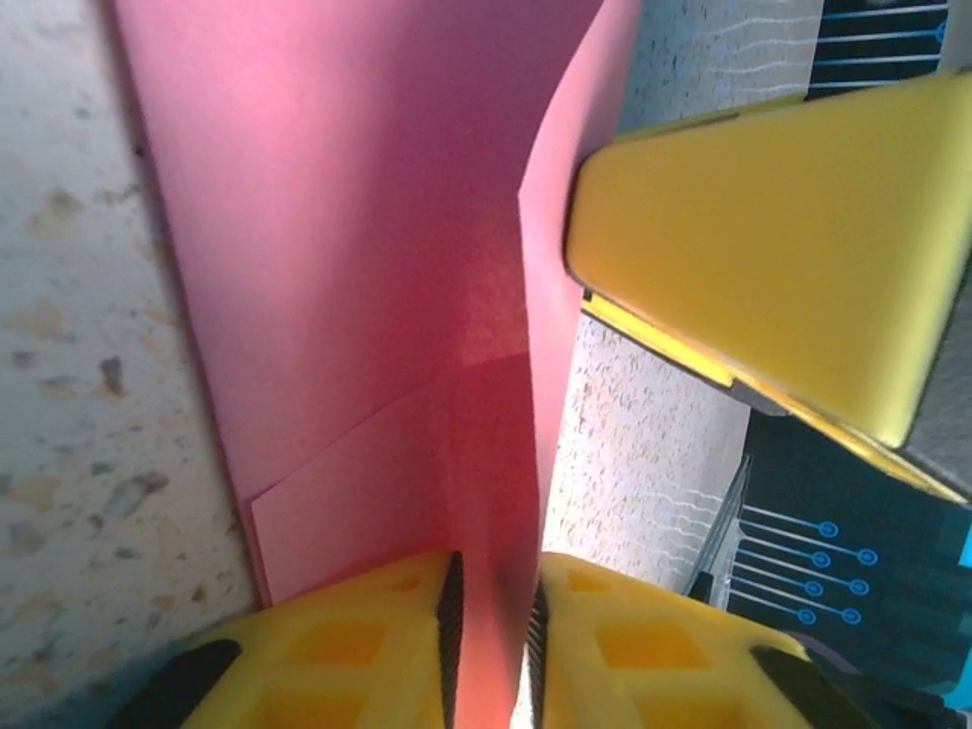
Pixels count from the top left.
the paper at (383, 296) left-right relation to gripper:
left
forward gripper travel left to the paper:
0.6cm
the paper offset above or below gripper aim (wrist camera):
4.5cm up
